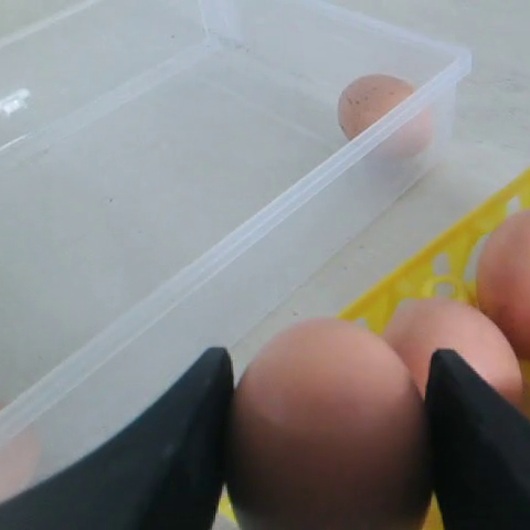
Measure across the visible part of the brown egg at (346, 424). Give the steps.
Physical span: about 3.6 cm
Endpoints: (230, 424), (426, 424)
Span in the image = 426 - 230 = 196 px
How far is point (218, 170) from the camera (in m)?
0.325
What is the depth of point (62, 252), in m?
0.291
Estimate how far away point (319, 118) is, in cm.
34.9
